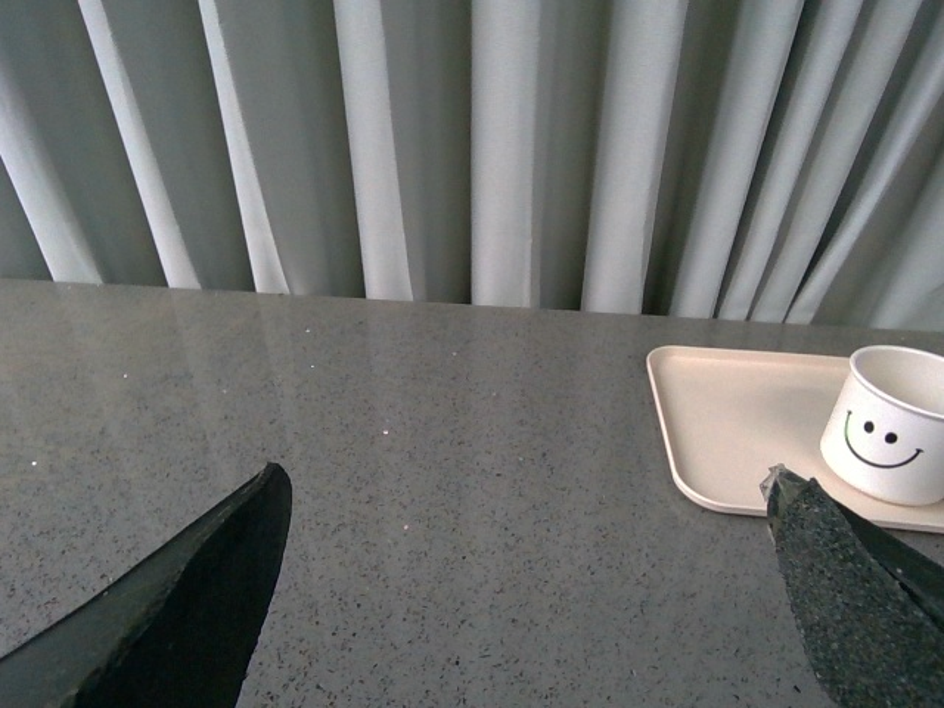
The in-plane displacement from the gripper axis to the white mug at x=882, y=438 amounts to 11 inches right and 7 inches down.
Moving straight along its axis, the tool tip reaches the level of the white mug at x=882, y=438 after 10 inches.
